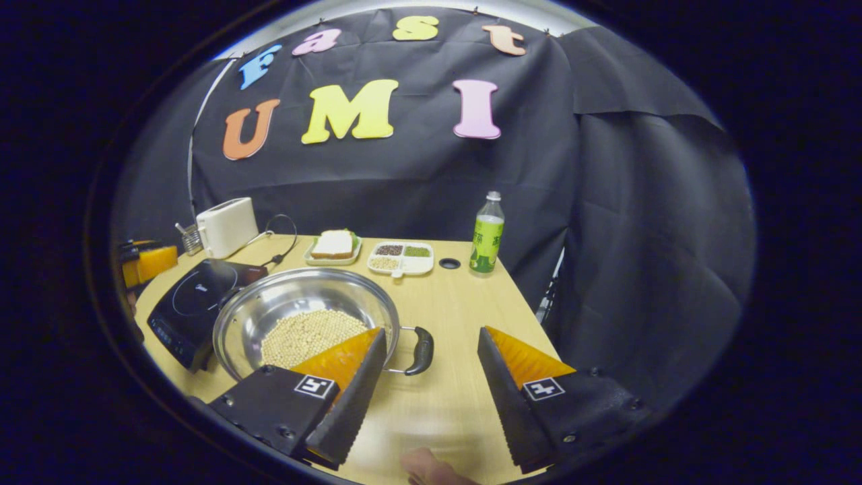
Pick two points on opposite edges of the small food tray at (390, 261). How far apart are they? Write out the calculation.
Actual span: about 16.8 cm
Opposite edges: (368, 259), (434, 259)
Span in the image = 434 - 368 = 66 px
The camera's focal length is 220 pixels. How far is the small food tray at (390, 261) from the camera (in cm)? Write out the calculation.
Depth = focal length * actual span / span in the image = 220 * 16.8 / 66 = 56.0 cm
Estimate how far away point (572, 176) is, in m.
0.69
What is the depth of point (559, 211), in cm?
76.0
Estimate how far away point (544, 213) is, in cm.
77.1
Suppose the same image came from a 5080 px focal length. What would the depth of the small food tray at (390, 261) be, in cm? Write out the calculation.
Depth = focal length * actual span / span in the image = 5080 * 16.8 / 66 = 1293.1 cm
